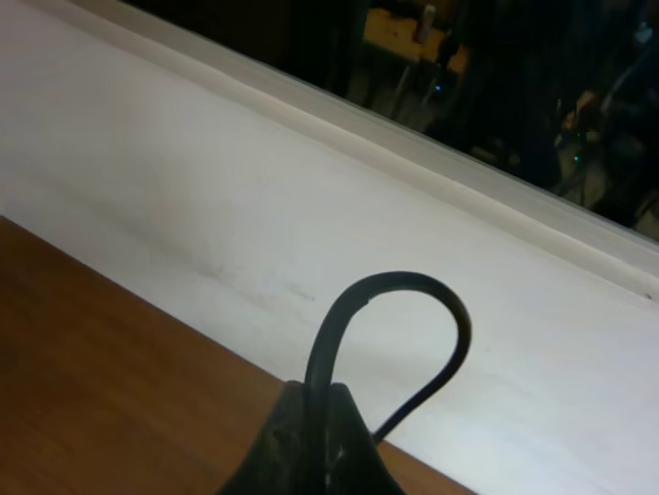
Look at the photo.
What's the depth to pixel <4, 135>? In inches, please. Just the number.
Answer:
24.4
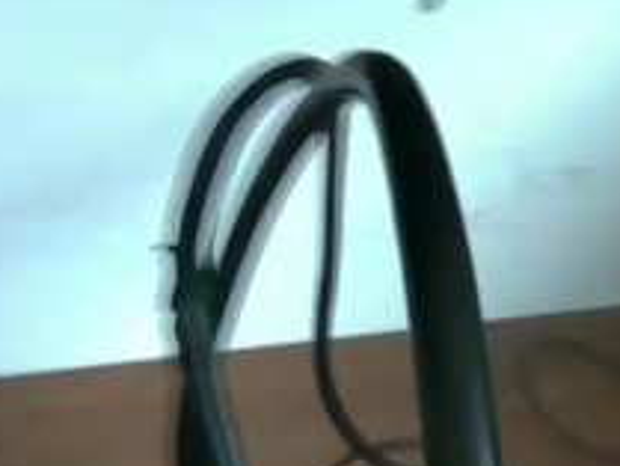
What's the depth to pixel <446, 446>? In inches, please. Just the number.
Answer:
3.1
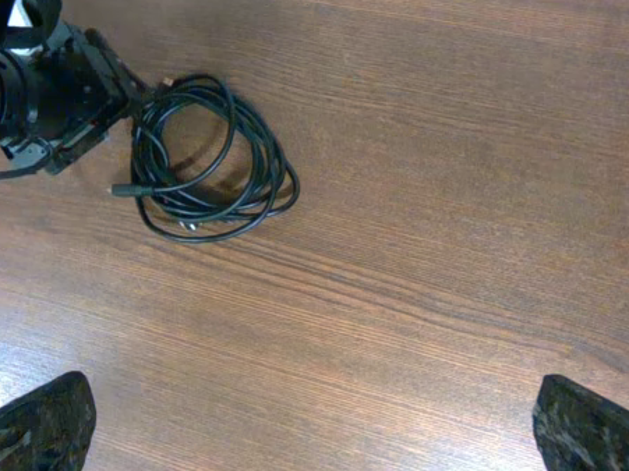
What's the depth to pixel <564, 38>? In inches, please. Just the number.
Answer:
16.2
